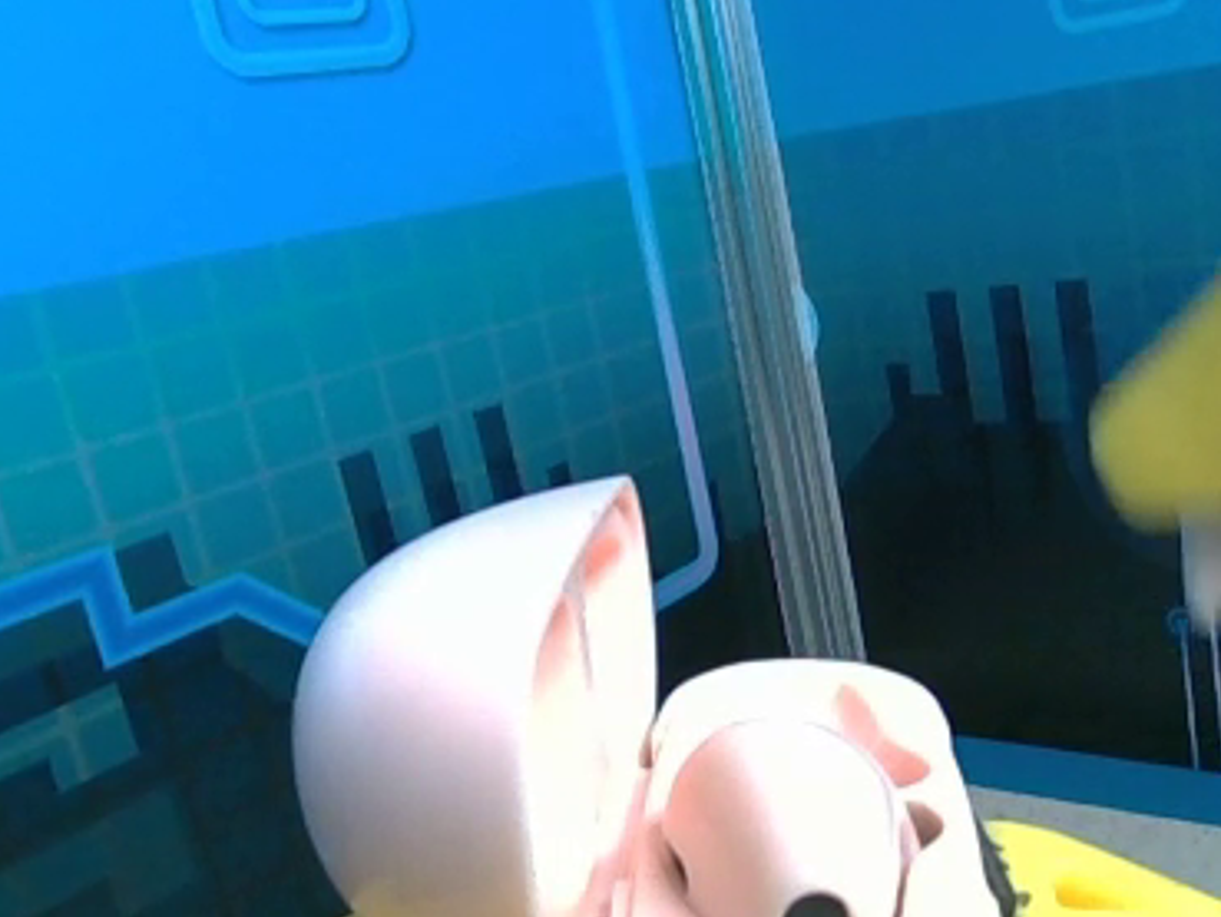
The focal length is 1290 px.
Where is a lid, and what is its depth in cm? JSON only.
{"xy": [478, 683], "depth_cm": 6.6}
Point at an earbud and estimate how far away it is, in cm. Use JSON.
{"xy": [785, 829], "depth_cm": 6.8}
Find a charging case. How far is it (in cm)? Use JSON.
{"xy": [484, 756], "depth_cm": 6.4}
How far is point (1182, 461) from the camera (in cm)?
17.5
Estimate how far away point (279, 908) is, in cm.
59.1
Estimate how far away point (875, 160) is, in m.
0.79
